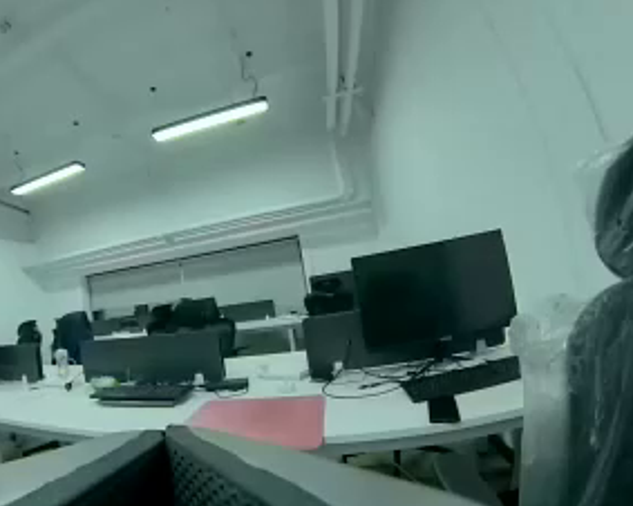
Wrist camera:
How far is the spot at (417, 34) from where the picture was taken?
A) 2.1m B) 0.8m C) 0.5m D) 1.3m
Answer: A
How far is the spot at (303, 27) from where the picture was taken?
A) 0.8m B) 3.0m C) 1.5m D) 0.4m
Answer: B
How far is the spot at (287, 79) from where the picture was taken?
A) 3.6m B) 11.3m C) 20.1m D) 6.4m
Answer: A
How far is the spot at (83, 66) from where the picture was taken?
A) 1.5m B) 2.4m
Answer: B
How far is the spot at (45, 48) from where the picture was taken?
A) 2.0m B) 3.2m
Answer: A
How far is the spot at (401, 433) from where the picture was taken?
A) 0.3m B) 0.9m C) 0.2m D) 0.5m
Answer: B
